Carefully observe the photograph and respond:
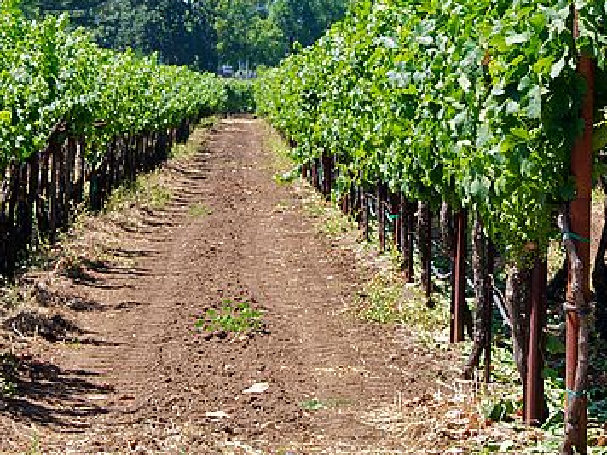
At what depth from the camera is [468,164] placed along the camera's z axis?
31.2ft

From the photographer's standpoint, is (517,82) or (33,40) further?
(33,40)

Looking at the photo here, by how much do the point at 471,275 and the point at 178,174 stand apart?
91.9 feet

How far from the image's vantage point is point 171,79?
44466mm

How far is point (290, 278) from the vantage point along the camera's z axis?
1897cm

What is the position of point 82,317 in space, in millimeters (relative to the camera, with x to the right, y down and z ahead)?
(-2540, 1041, 15420)

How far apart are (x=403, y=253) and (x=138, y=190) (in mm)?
15164

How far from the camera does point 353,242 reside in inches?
905

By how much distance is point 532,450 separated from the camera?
355 inches

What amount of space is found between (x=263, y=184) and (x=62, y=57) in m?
17.0

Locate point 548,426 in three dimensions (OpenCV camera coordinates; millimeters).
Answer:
(1677, 1363, 9560)

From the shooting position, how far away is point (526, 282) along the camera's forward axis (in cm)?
1070

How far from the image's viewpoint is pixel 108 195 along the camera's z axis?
28.8 m

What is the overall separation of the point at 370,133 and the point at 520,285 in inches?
210

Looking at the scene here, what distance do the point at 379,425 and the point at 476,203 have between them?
1836 mm

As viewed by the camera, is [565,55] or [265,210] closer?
[565,55]

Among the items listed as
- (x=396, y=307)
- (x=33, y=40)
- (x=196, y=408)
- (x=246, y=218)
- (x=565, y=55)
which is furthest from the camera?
(x=246, y=218)

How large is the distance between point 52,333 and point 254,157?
38.1 m

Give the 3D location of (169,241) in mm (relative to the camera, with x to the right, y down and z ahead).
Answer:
(-2386, 246, 23887)

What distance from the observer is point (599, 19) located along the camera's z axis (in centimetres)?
807

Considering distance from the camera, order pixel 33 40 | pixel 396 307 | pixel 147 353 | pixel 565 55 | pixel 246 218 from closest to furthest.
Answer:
1. pixel 565 55
2. pixel 147 353
3. pixel 396 307
4. pixel 33 40
5. pixel 246 218

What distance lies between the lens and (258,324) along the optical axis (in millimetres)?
14647

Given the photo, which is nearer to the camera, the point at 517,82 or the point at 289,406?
the point at 517,82
